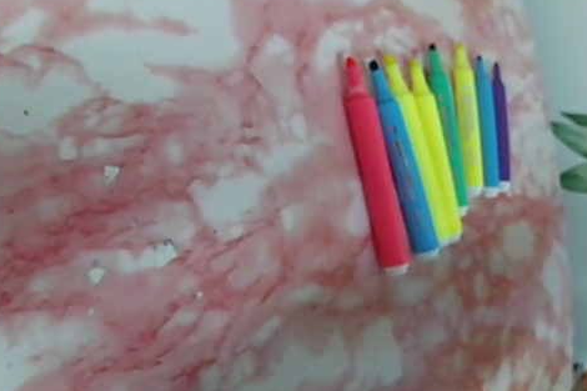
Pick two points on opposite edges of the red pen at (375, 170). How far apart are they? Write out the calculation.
Actual size ≈ 12.3 cm
Opposite edges: (351, 57), (397, 273)
Size in the image = sqrt((397 - 351)^2 + (273 - 57)^2) = 221 px
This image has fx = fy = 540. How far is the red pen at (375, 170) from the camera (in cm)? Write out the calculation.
Distance from the camera = focal length * actual size / size in the image = 540 * 12.3 / 221 = 30.1 cm
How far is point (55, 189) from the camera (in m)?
0.17
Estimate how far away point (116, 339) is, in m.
0.18
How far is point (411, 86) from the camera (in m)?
0.32
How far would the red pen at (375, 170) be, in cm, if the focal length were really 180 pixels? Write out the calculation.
Distance from the camera = focal length * actual size / size in the image = 180 * 12.3 / 221 = 10.0 cm
